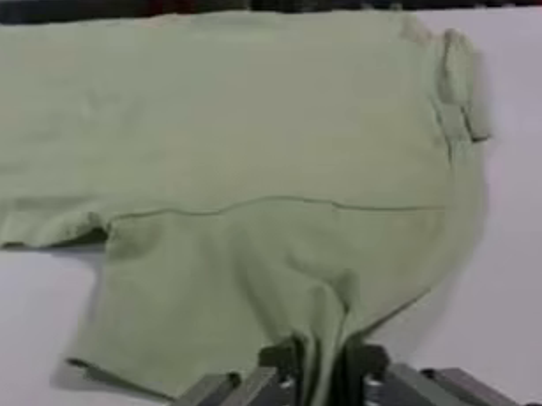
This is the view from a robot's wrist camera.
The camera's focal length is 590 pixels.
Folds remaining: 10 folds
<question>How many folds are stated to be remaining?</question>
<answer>There are 10 folds remaining.</answer>
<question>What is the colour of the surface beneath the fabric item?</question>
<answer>White, slightly lavender</answer>
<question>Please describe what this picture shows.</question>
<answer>A gripper with dark fingers is holding the edge of a pale green piece of fabric, which appears to be a garment, lying on a white surface.</answer>
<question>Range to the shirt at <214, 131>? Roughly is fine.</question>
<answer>0.42 meters</answer>
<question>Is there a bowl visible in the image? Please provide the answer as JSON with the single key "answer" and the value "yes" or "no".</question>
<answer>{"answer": "no"}</answer>
